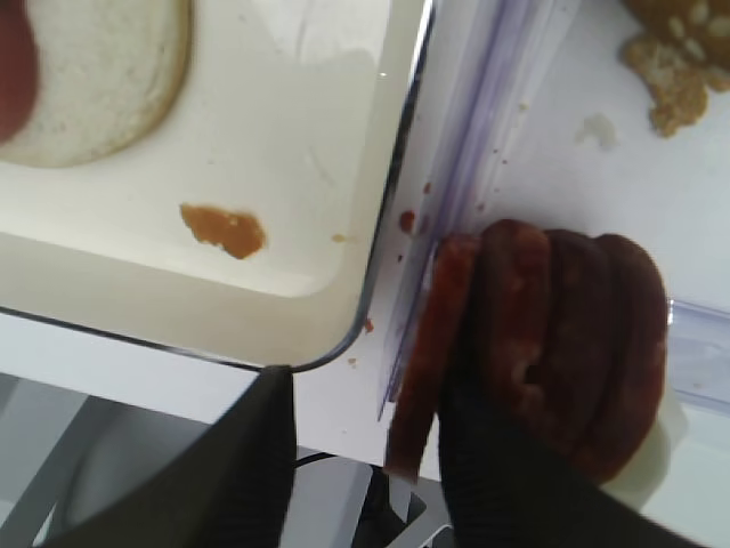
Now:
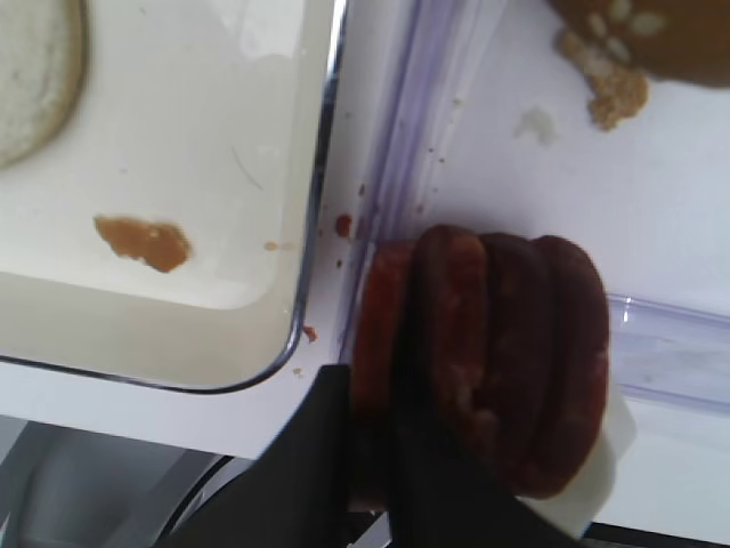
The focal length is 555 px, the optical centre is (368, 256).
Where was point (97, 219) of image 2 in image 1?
[183, 206]
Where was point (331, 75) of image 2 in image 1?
[414, 76]
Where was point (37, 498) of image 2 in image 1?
[84, 483]
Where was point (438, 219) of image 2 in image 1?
[500, 216]
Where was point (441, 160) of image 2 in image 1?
[504, 161]
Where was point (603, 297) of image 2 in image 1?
[663, 290]
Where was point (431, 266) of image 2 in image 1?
[498, 254]
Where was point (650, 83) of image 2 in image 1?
[710, 94]
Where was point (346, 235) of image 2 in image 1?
[408, 231]
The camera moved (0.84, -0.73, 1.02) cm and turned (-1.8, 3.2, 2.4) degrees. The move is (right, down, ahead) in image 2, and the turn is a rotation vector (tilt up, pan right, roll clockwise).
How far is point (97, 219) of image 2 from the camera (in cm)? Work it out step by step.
Same point in image 1: (183, 206)
Lens distortion: small
Corrected for the turn = (183, 206) rotated by (1.8, -3.2, -2.4) degrees = (145, 196)
Parallax in x = 145 - 97 = 48 px
Pixels from centre = 145 - 368 = -223 px
Depth = (focal length * move right - pixels from centre * move ahead) / parallax = (555 * 0.84 - (-223) * 1.02) / 48 = (466.2 - (-227.46)) / 48 = 693.66 / 48 = 14.5 cm
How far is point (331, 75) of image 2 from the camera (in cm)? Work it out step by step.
Same point in image 1: (414, 76)
Lens distortion: small
Corrected for the turn = (414, 76) rotated by (1.8, -3.2, -2.4) degrees = (375, 56)
Parallax in x = 375 - 331 = 44 px
Pixels from centre = 375 - 368 = 7 px
Depth = (focal length * move right - pixels from centre * move ahead) / parallax = (555 * 0.84 - 7 * 1.02) / 44 = (466.2 - 7.14) / 44 = 459.06 / 44 = 10.4 cm
